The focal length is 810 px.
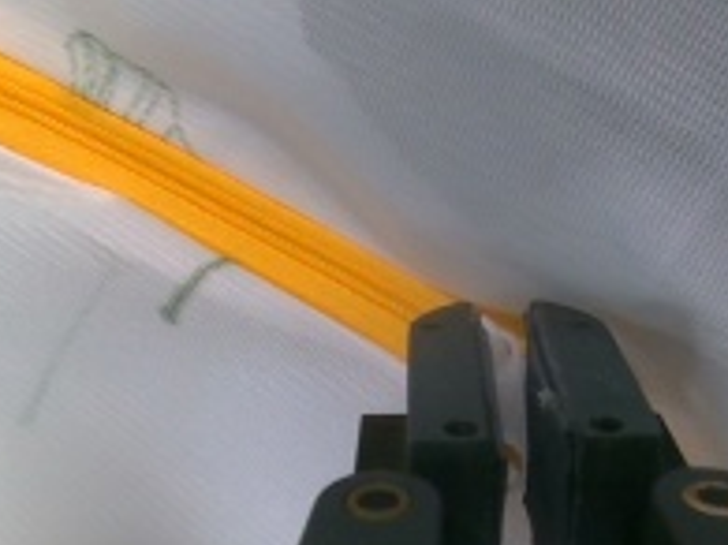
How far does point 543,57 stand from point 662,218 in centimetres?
2.6

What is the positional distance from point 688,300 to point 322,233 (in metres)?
0.06

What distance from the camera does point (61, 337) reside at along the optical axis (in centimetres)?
14.9

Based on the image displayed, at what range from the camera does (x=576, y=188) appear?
10.5 centimetres

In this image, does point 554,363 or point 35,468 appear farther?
point 35,468

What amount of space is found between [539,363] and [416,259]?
38mm

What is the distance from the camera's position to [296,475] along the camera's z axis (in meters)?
0.14

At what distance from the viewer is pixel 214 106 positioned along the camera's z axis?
0.438 feet

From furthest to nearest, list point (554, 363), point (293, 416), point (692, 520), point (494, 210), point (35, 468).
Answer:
1. point (35, 468)
2. point (293, 416)
3. point (494, 210)
4. point (554, 363)
5. point (692, 520)

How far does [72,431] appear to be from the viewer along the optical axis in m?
0.15

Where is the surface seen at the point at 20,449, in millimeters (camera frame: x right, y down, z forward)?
(-65, 34, 158)

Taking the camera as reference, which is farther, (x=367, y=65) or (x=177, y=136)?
(x=177, y=136)

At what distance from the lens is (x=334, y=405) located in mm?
132

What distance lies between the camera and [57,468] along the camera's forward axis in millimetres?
156

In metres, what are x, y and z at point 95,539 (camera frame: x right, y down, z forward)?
(-0.051, 0.051, 0.156)

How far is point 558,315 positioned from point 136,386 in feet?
0.26

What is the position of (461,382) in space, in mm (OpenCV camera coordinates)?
(11, 12, 88)

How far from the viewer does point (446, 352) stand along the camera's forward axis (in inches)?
3.71

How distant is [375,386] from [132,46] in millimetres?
65

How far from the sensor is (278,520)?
13.9 centimetres

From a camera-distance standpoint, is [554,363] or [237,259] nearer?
[554,363]

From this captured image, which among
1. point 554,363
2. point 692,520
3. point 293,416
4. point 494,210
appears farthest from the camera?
point 293,416

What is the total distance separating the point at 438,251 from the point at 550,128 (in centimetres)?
2.7
